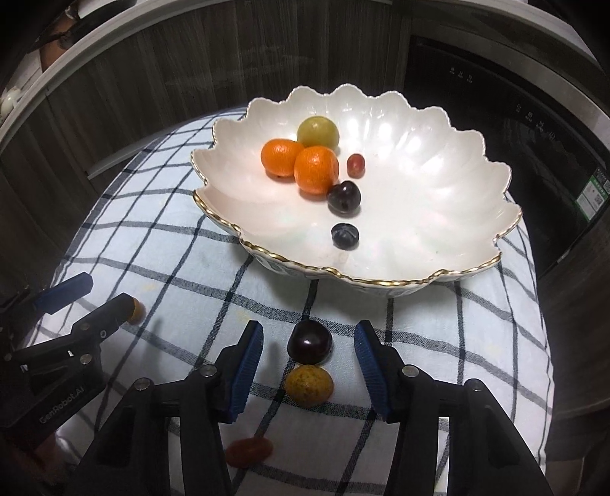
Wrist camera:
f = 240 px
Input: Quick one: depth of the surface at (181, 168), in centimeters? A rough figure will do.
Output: About 26 centimeters
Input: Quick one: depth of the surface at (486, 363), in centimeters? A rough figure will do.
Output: About 13 centimeters
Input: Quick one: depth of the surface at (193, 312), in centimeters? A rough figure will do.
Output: About 16 centimeters
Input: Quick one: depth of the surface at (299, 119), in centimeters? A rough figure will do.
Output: About 25 centimeters
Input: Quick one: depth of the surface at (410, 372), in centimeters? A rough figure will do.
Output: About 8 centimeters
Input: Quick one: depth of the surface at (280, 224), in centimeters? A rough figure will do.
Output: About 19 centimeters
